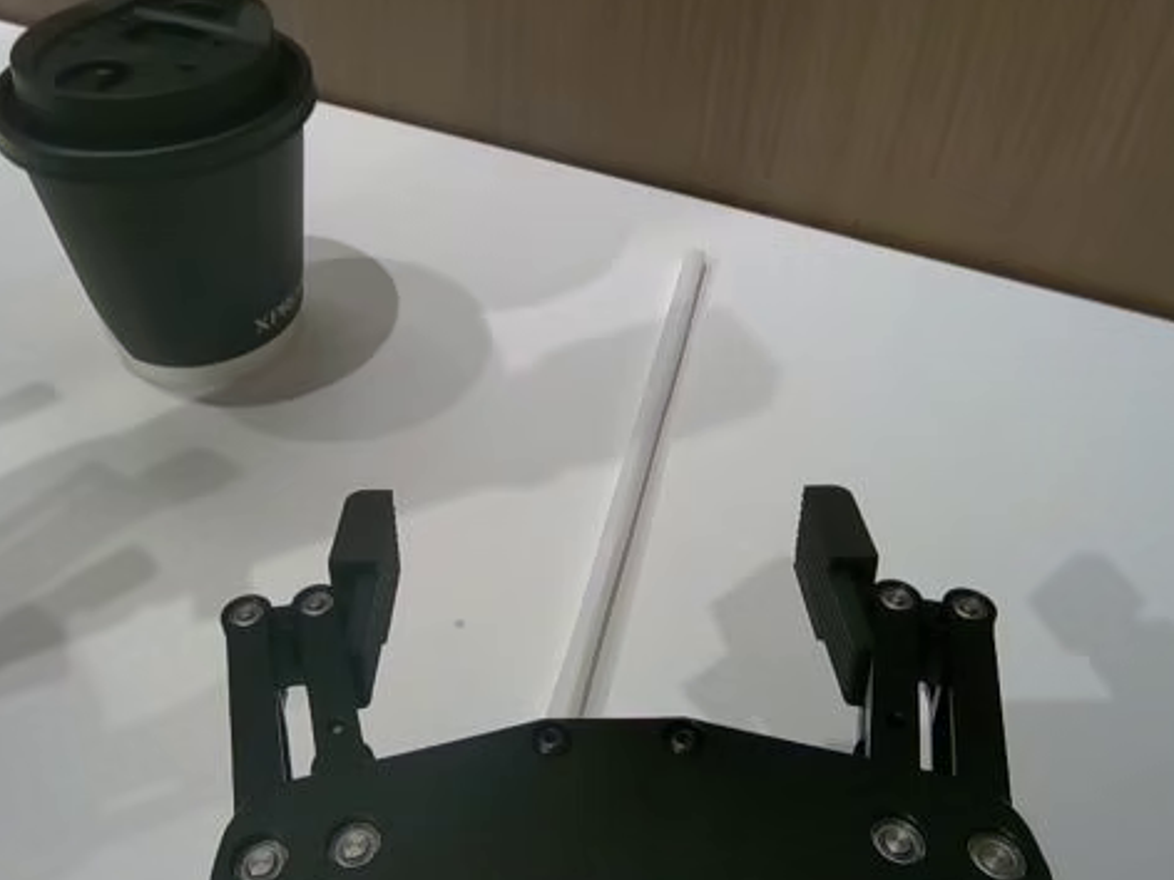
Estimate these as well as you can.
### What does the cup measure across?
82 millimetres

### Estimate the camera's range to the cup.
248 millimetres

